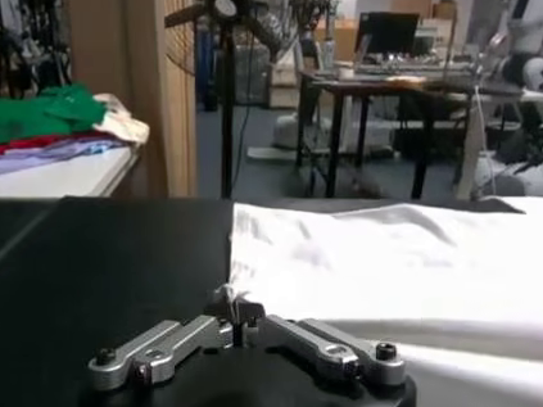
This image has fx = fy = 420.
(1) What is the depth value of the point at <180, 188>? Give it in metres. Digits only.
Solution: 1.85
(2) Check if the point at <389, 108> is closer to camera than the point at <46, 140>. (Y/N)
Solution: N
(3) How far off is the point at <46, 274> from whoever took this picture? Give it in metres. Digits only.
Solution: 0.36
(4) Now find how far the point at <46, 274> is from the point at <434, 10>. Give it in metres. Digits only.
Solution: 7.11
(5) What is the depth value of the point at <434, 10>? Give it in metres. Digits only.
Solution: 6.39
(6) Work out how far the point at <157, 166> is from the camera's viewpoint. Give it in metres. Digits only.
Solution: 0.98
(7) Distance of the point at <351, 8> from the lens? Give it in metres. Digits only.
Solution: 6.37
